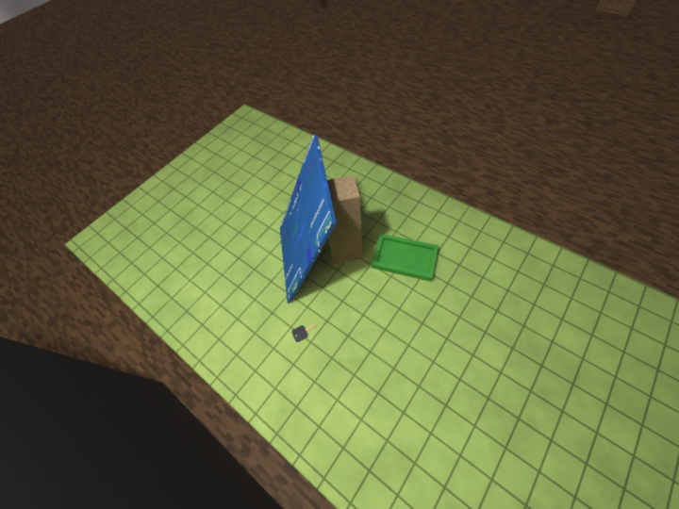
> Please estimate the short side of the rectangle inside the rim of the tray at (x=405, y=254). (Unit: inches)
2 inches.
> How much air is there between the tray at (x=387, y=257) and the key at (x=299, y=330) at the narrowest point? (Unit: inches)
6 inches.
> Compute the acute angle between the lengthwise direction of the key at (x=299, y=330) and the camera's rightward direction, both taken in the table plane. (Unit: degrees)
27 degrees.
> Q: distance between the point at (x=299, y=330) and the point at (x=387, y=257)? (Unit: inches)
8 inches.
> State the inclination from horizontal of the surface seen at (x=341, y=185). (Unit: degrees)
0 degrees.
